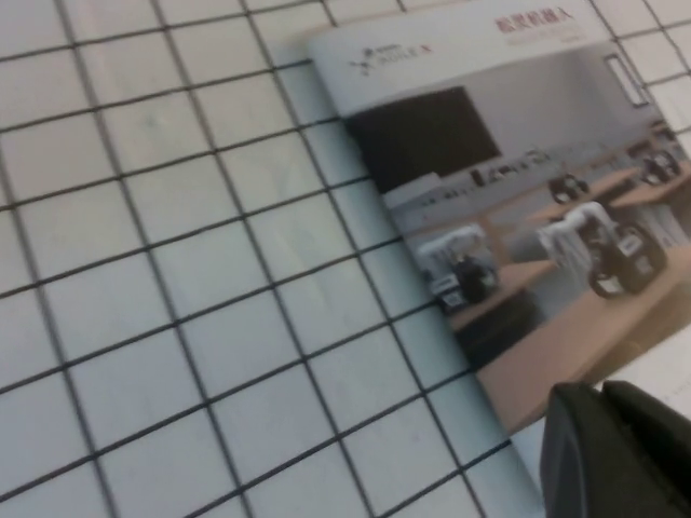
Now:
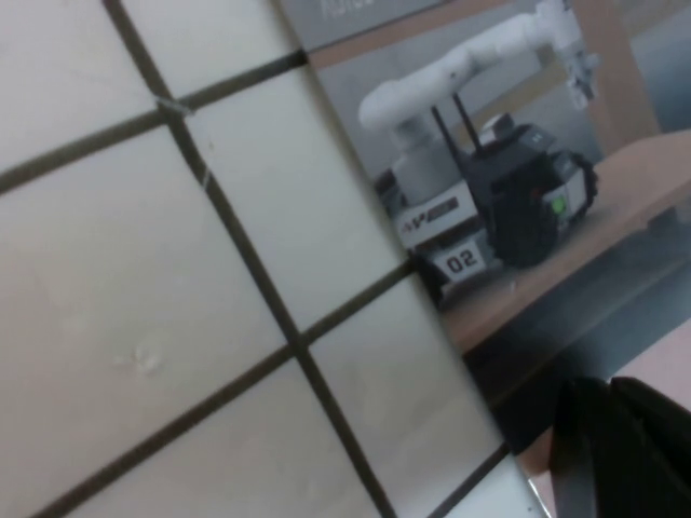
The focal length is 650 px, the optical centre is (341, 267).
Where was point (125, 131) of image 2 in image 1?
[342, 256]
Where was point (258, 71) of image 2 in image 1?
[381, 241]
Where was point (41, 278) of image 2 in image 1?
[318, 293]
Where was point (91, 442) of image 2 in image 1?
[328, 340]
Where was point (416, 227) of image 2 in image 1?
[437, 287]
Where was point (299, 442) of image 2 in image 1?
[390, 356]
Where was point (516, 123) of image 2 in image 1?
[470, 256]
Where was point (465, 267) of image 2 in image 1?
[454, 301]
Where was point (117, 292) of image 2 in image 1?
[337, 300]
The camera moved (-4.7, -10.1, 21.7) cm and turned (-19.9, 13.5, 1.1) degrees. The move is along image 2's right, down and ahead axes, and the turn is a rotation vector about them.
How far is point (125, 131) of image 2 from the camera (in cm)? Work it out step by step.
Match in image 1: (342, 256)
Lens distortion: small
Without the rotation = (342, 256) rotated by (19.9, -13.5, -1.1) degrees = (176, 16)
Disparity in y = 16 - 131 = -115 px
Pixels from centre = 16 - 267 = -251 px
Depth = (focal length * move down - pixels from centre * move ahead) / disparity = (650 * (-10.1) - (-251) * 21.7) / (-115) = (-6565 - (-5446.7)) / (-115) = -1118.3 / (-115) = 9.7 cm
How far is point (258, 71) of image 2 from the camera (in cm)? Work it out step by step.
Match in image 1: (381, 241)
Lens distortion: small
Without the rotation = (381, 241) rotated by (19.9, -13.5, -1.1) degrees = (219, -1)
Disparity in y = -1 - 71 = -72 px
Pixels from centre = -1 - 267 = -268 px
Depth = (focal length * move down - pixels from centre * move ahead) / disparity = (650 * (-10.1) - (-268) * 21.7) / (-72) = (-6565 - (-5815.6)) / (-72) = -749.4 / (-72) = 10.4 cm
